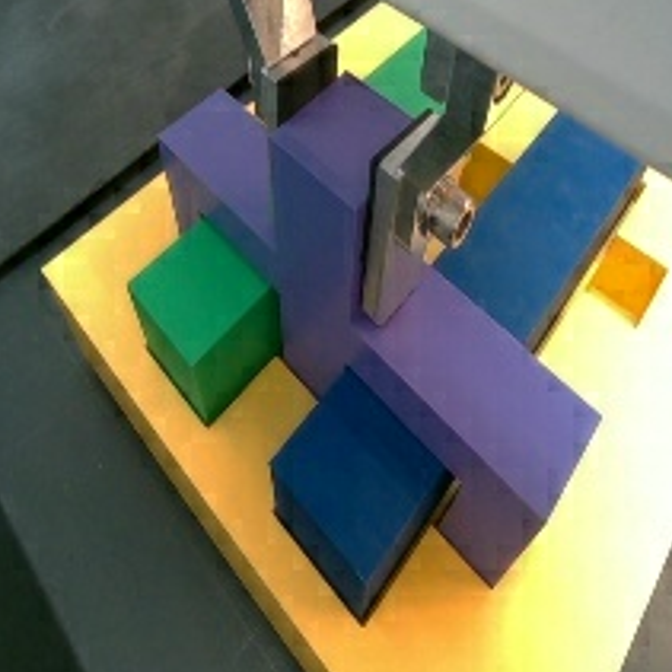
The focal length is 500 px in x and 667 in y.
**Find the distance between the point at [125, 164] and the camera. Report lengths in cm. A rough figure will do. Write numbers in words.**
Thirty-one centimetres.

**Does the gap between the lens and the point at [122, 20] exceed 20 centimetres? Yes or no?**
Yes.

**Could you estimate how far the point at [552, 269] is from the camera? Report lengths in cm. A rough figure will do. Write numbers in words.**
Eighteen centimetres.

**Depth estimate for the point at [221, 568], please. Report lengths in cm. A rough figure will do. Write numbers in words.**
Twenty centimetres.

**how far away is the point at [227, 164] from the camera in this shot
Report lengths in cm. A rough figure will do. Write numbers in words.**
Seventeen centimetres.

